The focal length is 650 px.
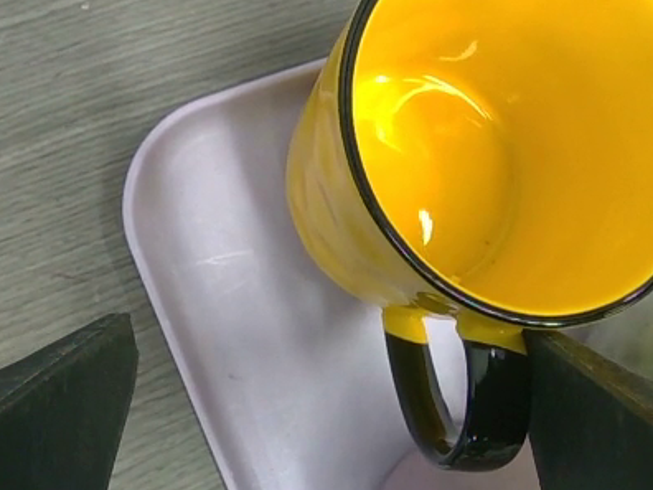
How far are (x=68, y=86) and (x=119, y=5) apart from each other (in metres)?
0.029

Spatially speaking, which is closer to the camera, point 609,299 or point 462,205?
point 609,299

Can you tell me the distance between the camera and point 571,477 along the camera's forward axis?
11.4 cm

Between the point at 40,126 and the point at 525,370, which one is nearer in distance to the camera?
the point at 525,370

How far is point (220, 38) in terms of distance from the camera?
205mm

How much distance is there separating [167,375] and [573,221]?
13.0 centimetres

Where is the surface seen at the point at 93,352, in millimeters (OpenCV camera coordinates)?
(-44, 20, 122)

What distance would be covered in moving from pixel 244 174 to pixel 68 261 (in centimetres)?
6.0

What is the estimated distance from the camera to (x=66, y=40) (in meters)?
0.193

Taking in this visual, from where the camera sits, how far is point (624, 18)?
5.59 inches

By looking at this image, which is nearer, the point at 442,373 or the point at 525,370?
the point at 525,370

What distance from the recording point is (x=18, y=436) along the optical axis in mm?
93

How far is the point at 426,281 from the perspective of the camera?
0.399ft

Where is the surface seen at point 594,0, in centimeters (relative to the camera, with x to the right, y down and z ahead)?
(5.9, -5.4, 14.2)

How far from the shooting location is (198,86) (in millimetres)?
204

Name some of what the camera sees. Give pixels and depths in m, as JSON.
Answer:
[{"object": "lilac tray", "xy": [218, 337], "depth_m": 0.206}, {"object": "yellow cup", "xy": [515, 122], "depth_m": 0.182}]

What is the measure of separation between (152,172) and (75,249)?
3.4cm

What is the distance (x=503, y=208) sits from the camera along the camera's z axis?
0.627 feet
